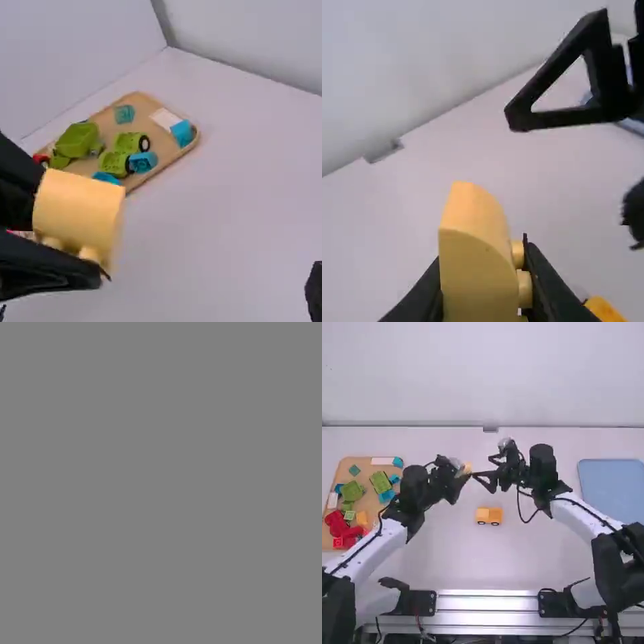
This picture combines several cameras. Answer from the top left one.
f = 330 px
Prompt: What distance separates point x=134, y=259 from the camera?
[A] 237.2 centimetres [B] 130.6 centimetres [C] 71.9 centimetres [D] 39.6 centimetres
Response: D

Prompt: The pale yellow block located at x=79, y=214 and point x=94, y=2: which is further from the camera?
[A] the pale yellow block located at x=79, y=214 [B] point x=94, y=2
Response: B

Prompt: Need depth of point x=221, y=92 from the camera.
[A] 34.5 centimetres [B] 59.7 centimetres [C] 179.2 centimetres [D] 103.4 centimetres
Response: B

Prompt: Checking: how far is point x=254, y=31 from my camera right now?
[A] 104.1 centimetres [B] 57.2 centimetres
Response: B

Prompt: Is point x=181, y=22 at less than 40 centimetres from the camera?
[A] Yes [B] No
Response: B

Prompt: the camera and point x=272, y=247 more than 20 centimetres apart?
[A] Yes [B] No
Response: A

